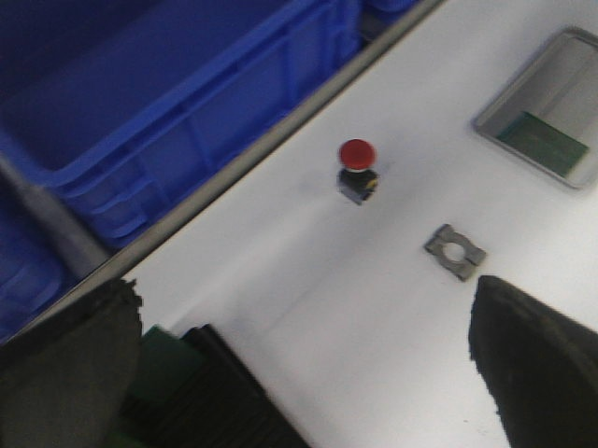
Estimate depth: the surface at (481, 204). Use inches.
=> Approximately 20.2 in
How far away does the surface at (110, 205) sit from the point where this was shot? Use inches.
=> Approximately 17.1 in
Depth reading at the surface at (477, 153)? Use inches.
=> Approximately 21.6 in
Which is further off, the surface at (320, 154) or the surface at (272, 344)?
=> The surface at (320, 154)
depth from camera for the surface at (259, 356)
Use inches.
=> Approximately 17.9 in
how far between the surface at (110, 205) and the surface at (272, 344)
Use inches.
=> Approximately 8.1 in
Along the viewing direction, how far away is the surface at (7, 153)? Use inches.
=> Approximately 14.6 in
